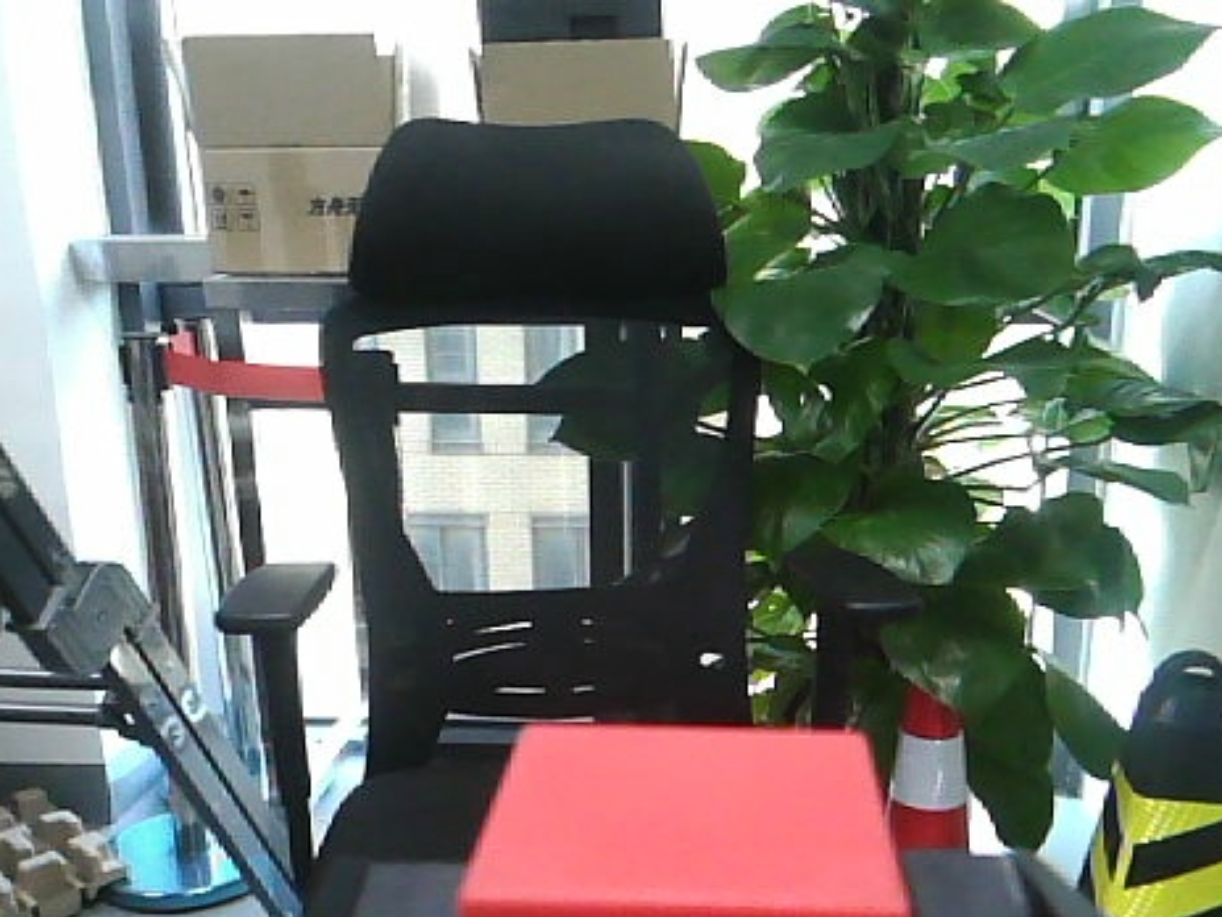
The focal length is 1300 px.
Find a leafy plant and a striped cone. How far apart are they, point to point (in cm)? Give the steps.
Leafy plant: pixel (917, 296), depth ≈ 146.1 cm
Striped cone: pixel (928, 776), depth ≈ 155.7 cm
Offset in the image plane ≈ 55.4 cm
Depth offset = 155.7 - 146.1 = 9.6 cm
Straight-line distance = sqrt(offset in the image plane^2 + depth offset^2) = sqrt(55.4^2 + 9.6^2) = 56.2 cm
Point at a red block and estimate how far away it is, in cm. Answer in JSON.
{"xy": [683, 907], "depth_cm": 8.5}
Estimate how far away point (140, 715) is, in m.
1.334
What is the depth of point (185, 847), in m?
2.127
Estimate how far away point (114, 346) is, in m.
2.197
